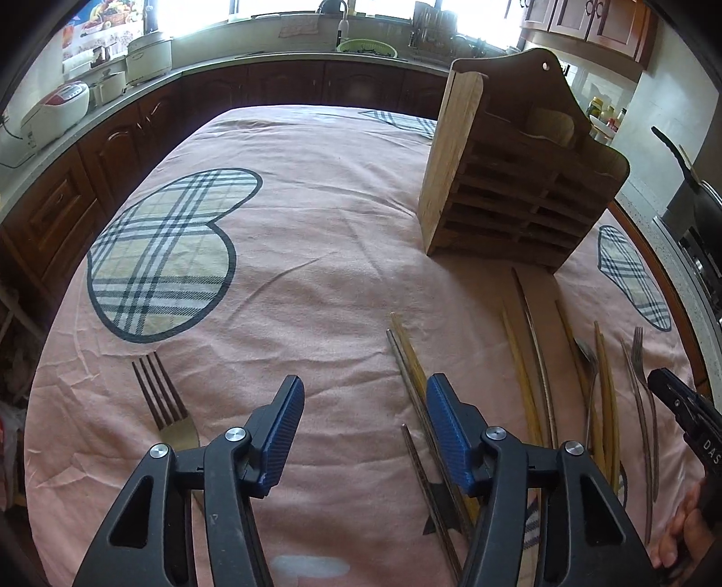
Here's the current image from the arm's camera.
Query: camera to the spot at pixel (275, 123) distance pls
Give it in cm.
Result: About 32.4 centimeters.
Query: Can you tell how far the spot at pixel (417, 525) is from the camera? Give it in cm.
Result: About 10.5 centimeters.
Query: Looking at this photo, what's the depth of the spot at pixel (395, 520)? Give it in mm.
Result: About 106 millimeters.
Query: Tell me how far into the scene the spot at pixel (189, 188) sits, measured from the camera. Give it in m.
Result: About 0.222 meters.
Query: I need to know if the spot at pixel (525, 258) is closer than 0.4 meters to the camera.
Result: Yes.
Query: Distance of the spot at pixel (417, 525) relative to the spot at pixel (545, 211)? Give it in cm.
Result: About 22.3 centimeters.
